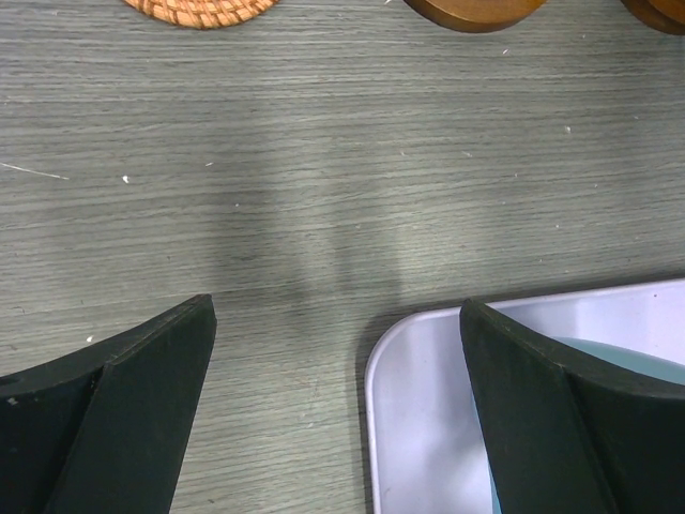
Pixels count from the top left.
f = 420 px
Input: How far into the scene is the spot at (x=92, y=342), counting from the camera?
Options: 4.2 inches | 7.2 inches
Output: 7.2 inches
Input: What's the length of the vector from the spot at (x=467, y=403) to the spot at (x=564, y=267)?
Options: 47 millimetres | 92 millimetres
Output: 92 millimetres
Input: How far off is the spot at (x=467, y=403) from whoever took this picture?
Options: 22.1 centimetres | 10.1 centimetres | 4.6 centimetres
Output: 22.1 centimetres
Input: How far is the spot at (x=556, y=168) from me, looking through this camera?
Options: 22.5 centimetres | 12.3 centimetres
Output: 22.5 centimetres
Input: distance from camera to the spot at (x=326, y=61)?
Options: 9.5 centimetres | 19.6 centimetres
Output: 19.6 centimetres
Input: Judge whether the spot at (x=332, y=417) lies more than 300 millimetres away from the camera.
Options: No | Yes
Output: No
